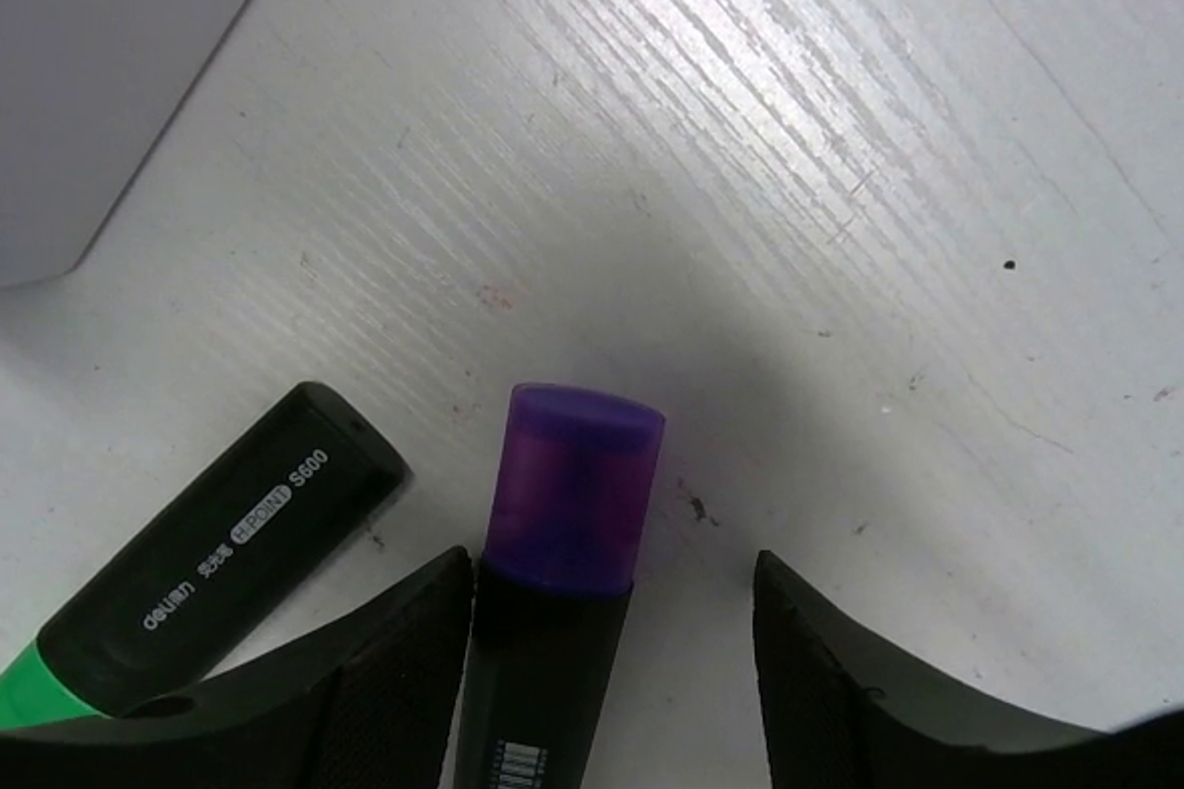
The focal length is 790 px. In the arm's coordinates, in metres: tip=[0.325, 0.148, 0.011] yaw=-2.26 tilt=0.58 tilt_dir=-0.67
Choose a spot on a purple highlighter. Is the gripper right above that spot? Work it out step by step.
Purple highlighter: pixel (576, 468)
Going straight down, the gripper lands at: (609, 569)
Error right in the image ≈ -0.004 m
Error up in the image ≈ 0.025 m
Image right, in the arm's axes = (cos(yaw), sin(yaw)) = (cos(-2.26), sin(-2.26)) = (-0.636, -0.772)
Image up, in the arm's axes = (-sin(yaw), cos(yaw)) = (0.772, -0.636)
Move = error right × image right + error up × image up = -0.004 × (-0.636, -0.772) + 0.025 × (0.772, -0.636) = (0.022, -0.013) m
New position = tip + move = (0.325, 0.148) + (0.022, -0.013) = (0.347, 0.135) m
Distance to move = √(0.022² + (-0.013)²) = 0.026 m
Lined up (within 0.02 m)? 0.026 ≥ 0.02, so no
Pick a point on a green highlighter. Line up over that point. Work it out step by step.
Green highlighter: pixel (296, 484)
Going straight down, the gripper lands at: (609, 569)
Error right in the image ≈ -0.053 m
Error up in the image ≈ 0.020 m
Image right, in the arm's axes = (cos(yaw), sin(yaw)) = (cos(-2.26), sin(-2.26)) = (-0.636, -0.772)
Image up, in the arm's axes = (-sin(yaw), cos(yaw)) = (0.772, -0.636)
Move = error right × image right + error up × image up = -0.053 × (-0.636, -0.772) + 0.020 × (0.772, -0.636) = (0.049, 0.028) m
New position = tip + move = (0.325, 0.148) + (0.049, 0.028) = (0.374, 0.176) m
Distance to move = √(0.049² + 0.028²) = 0.056 m
Lined up already (within 0.02 m)? 0.056 ≥ 0.02, so no
